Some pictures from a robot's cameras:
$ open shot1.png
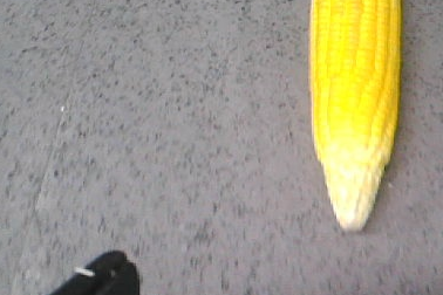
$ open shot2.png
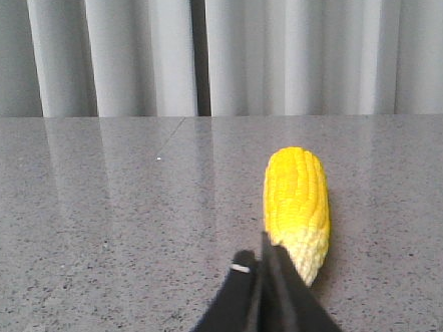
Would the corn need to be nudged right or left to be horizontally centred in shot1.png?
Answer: Left.
